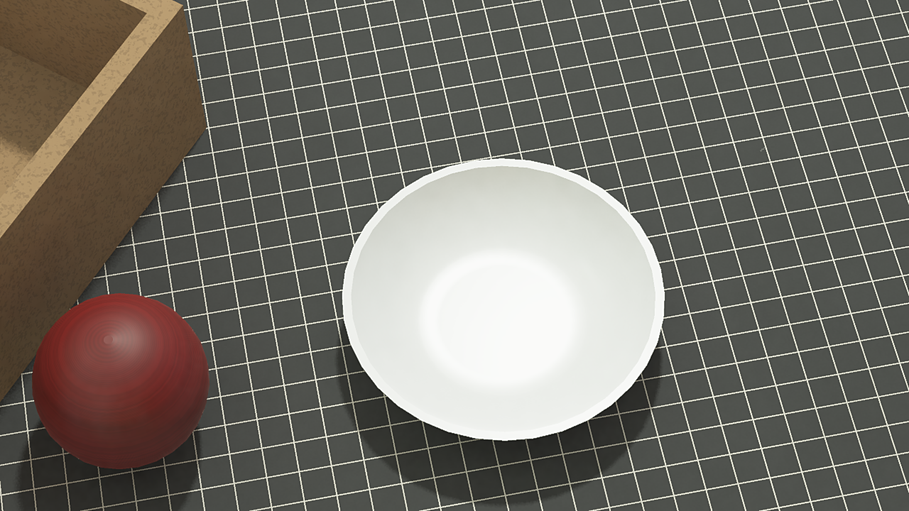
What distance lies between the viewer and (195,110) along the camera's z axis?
789 mm

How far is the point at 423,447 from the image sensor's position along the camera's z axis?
2.426 ft

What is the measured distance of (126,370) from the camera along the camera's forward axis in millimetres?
693

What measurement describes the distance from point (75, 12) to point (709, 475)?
0.272 m

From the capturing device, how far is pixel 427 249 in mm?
770

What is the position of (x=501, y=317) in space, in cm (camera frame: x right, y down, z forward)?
(1.6, 2.2, 76.0)

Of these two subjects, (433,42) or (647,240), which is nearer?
(647,240)

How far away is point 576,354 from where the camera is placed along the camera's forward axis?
0.752m

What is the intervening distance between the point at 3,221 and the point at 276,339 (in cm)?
11.1

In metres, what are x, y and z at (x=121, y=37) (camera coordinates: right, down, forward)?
(-0.116, -0.076, 0.763)

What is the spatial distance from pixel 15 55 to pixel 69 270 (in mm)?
109

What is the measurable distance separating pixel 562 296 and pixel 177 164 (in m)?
0.150

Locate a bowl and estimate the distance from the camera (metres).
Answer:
[503,299], 0.763 metres

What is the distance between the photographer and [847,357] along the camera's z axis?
75.5 centimetres

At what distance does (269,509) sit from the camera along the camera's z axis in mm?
728

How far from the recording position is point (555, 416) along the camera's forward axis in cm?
73.0
